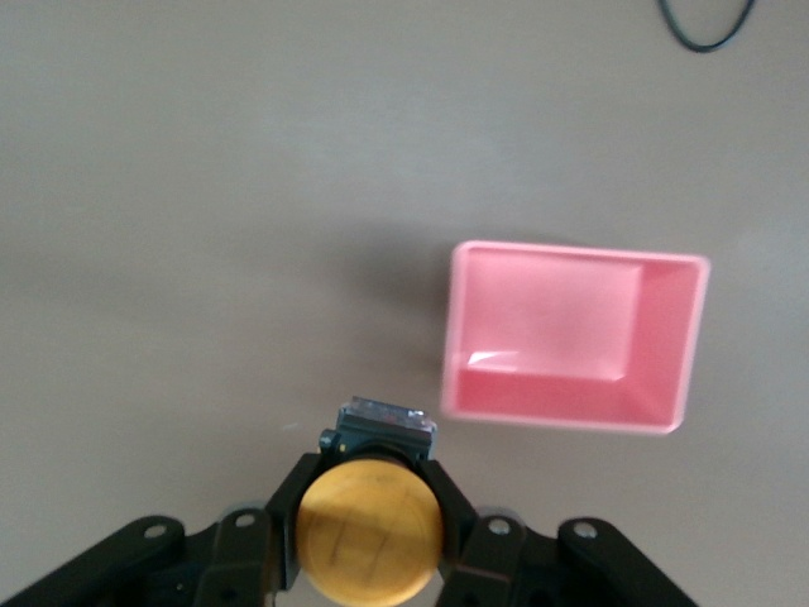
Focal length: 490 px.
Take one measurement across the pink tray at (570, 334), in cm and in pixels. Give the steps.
Physical size ≈ 14.9 cm
Edges: (446, 328), (694, 346)
Apparent size = √((694 - 446)² + (346 - 328)²) = 249 px
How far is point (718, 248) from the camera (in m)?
0.342
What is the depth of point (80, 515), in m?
0.408
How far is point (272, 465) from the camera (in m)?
0.390
